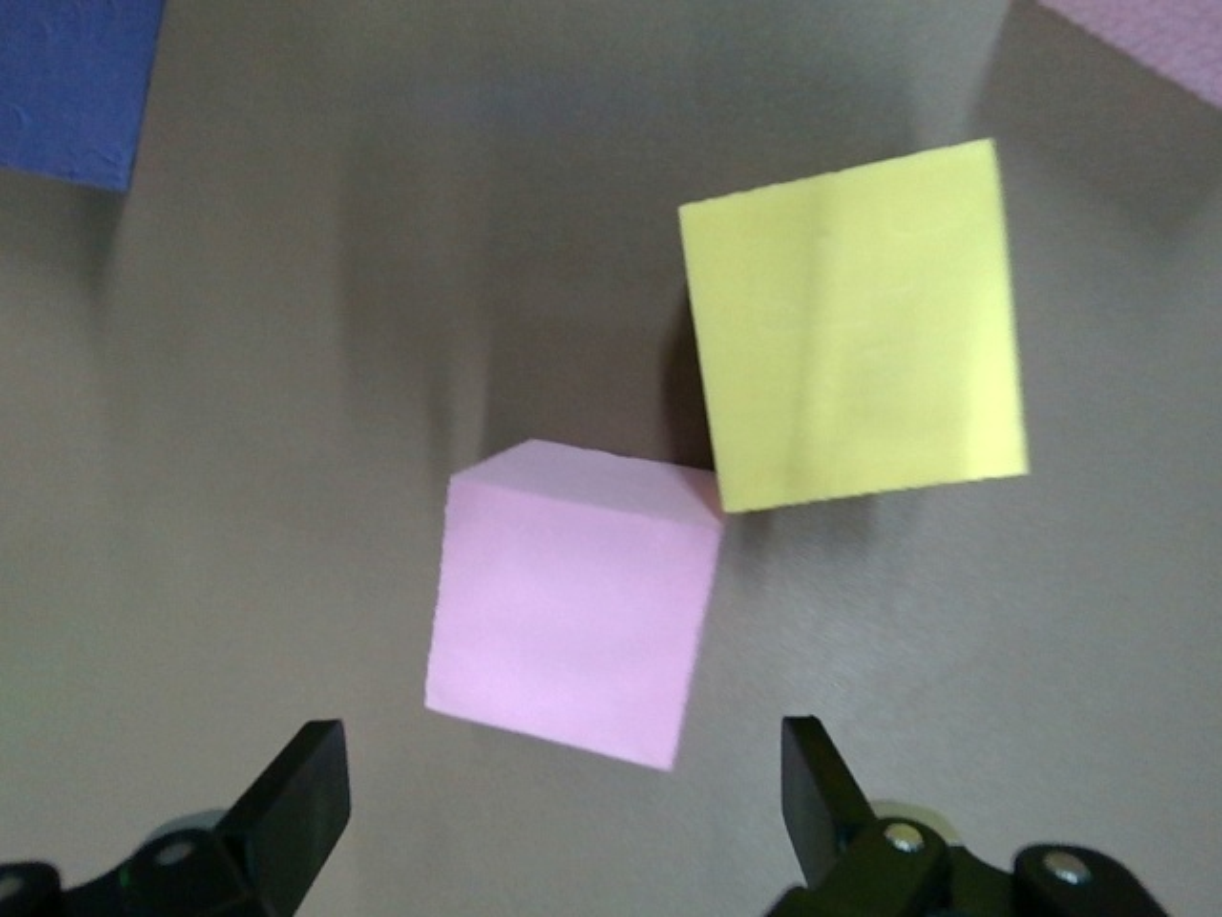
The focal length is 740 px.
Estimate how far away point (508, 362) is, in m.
0.219
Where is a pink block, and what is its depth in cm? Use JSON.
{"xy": [568, 602], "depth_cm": 16.2}
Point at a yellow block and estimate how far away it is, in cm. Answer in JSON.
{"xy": [854, 329], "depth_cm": 14.2}
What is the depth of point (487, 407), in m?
0.223
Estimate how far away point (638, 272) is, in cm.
20.7
